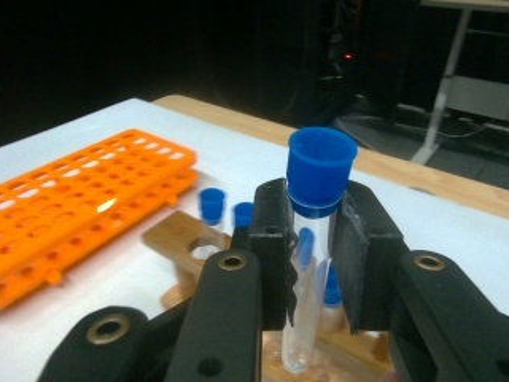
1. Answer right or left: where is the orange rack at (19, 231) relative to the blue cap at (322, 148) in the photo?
Left
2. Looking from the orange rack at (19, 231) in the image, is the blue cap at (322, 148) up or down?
Up
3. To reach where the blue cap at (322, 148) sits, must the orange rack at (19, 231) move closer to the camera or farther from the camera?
Closer
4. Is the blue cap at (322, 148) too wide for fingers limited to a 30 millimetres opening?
No
